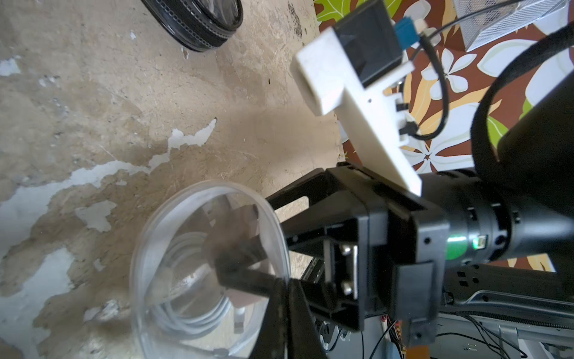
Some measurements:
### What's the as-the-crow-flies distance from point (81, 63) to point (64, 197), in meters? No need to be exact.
Around 0.07 m.

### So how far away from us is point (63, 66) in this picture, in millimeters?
Around 102 mm.

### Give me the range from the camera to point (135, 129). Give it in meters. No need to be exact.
Around 0.13 m.

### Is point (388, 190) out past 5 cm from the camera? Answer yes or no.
Yes.

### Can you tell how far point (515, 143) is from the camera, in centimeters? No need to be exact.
Around 10 cm.

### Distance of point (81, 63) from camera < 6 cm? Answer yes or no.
No.

